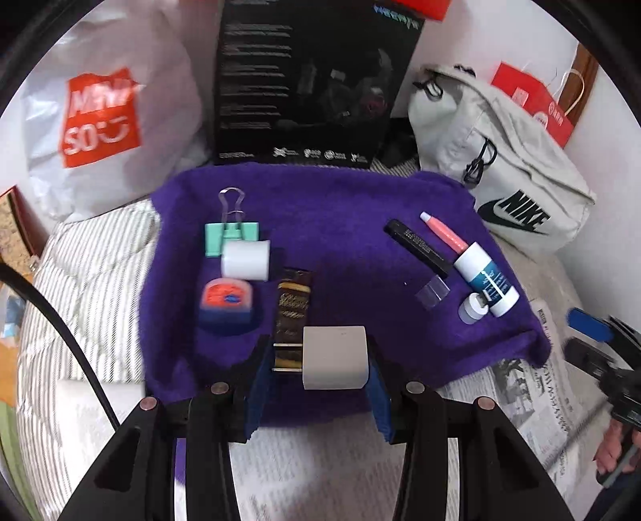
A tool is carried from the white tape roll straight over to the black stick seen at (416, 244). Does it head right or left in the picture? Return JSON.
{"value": "right"}

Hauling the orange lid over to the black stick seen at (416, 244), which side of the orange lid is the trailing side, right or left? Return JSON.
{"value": "left"}

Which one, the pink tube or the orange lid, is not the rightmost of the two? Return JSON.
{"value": "the orange lid"}

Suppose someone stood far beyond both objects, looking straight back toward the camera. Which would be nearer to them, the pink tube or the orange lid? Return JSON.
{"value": "the pink tube"}

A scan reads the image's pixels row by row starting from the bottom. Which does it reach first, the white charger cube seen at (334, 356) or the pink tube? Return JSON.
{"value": "the white charger cube"}

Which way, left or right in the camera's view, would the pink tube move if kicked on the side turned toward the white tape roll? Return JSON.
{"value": "right"}

